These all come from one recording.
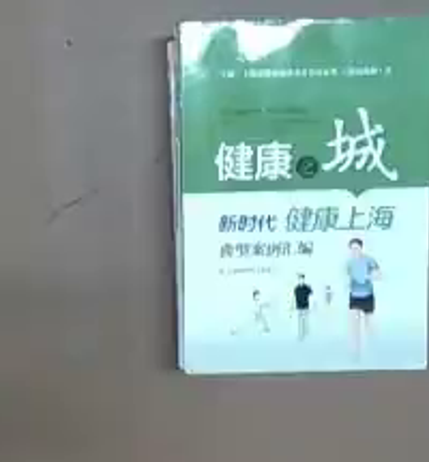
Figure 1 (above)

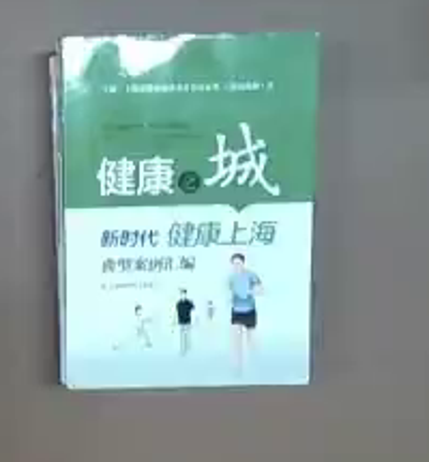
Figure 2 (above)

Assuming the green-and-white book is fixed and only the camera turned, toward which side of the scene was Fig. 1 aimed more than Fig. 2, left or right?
Left.
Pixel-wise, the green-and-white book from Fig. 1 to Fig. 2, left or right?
Left.
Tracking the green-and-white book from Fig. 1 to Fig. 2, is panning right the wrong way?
Yes.
